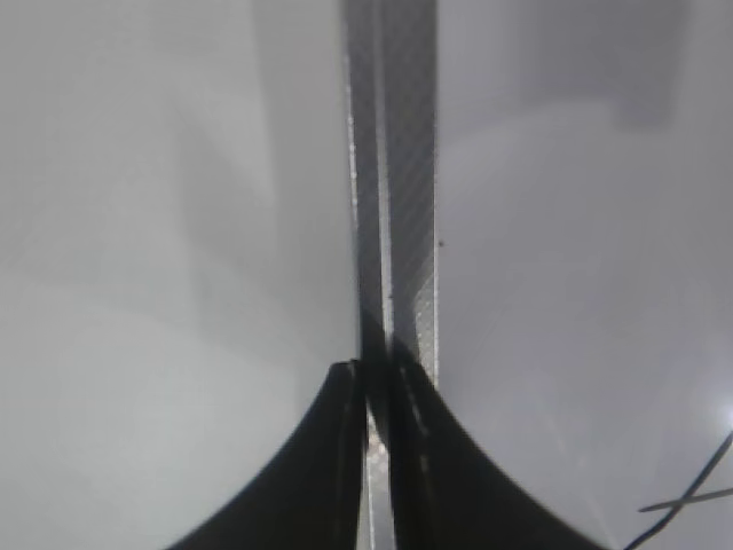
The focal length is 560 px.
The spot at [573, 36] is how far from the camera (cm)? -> ~10.3 cm
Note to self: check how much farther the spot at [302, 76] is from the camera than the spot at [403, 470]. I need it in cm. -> ~2.6 cm
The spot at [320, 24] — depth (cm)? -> ~10.9 cm
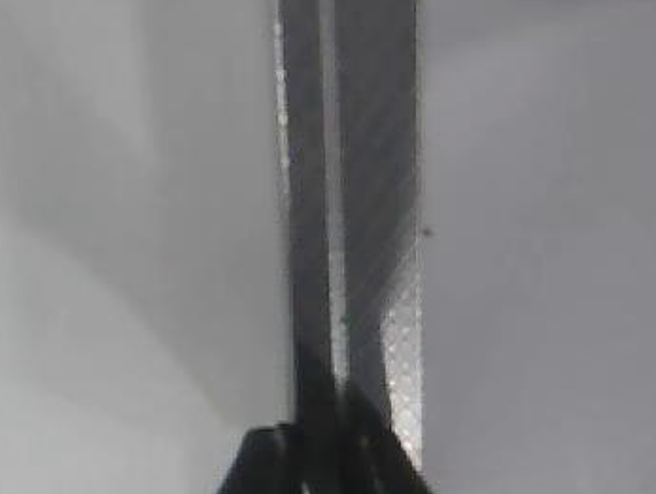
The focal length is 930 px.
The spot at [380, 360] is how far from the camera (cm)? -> ~11.8 cm
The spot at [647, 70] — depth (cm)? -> ~12.2 cm
